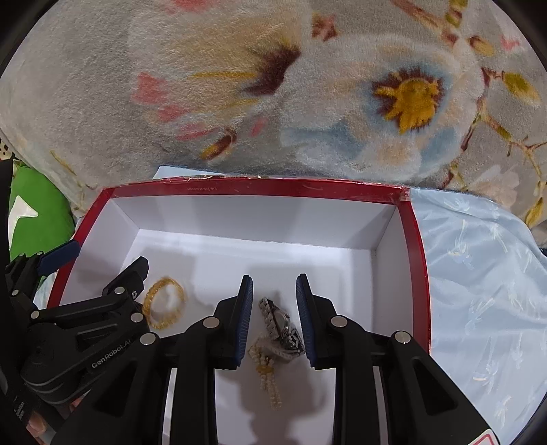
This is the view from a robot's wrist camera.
[INFO] range the spot at pixel (x=293, y=128) to the silver watch at (x=280, y=325) (centimeters): 17.9
[INFO] the spot at pixel (x=293, y=128) depth (from camera) (centimeters): 18.9
[INFO] the box at (x=256, y=188) z distance from camera (centimeters): 15.8
[INFO] the silver watch at (x=280, y=325) distance to camera (centimeters): 16.4
[INFO] closer one (the spot at pixel (x=312, y=355), the spot at pixel (x=375, y=80)): spot at pixel (x=312, y=355)
[INFO] the spot at pixel (x=145, y=78) to the box at (x=256, y=188) dist (centimeters): 15.1
[INFO] camera-to-spot at pixel (x=145, y=78) distance (centimeters): 12.9
[INFO] range the spot at pixel (x=157, y=219) to the spot at pixel (x=135, y=242) (centimeters): 6.9
